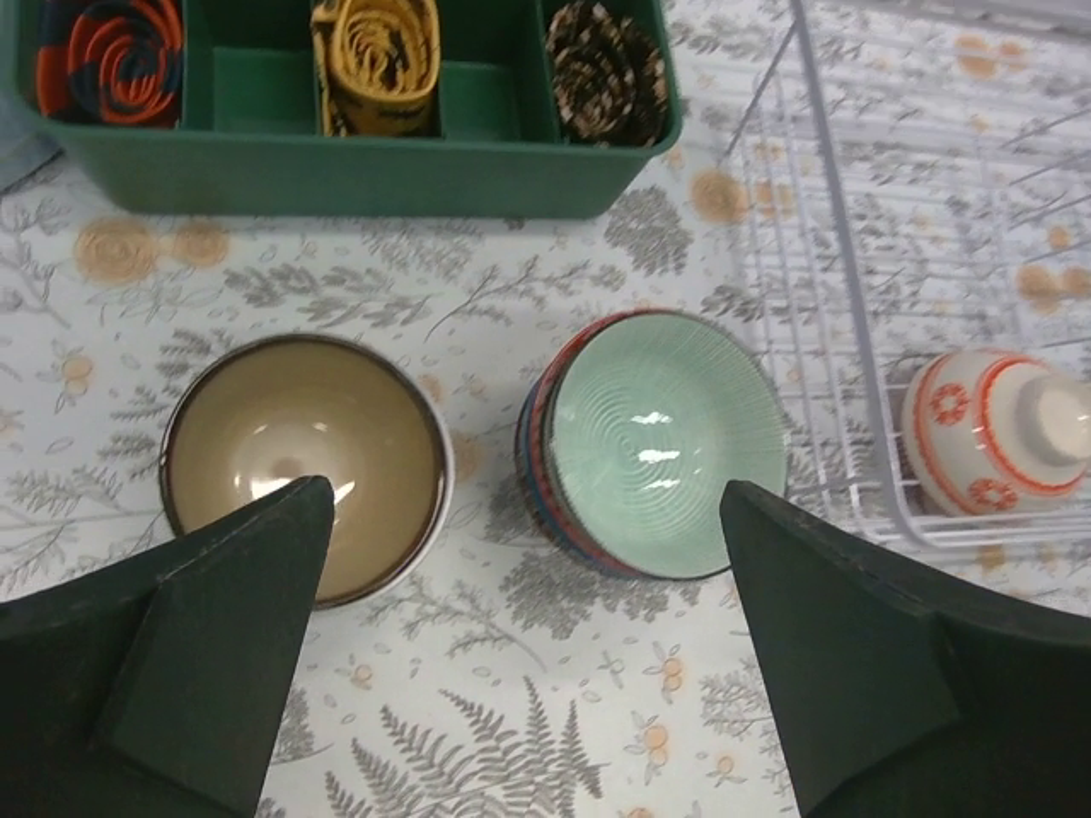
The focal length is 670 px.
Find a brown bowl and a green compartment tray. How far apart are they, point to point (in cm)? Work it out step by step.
Brown bowl: at (290, 408), depth ≈ 30.3 cm
Green compartment tray: at (248, 152), depth ≈ 29.7 cm
Offset in the image plane ≈ 11.6 cm
Depth offset = 30.3 − 29.7 = 0.6 cm
Distance = √(offset in the image plane² + depth offset²) = √(11.6² + 0.6²) = 11.6 cm
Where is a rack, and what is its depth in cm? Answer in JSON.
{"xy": [911, 145], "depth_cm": 49.5}
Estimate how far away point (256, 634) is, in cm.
11.1
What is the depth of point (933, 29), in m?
0.531
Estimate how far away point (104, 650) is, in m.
0.072
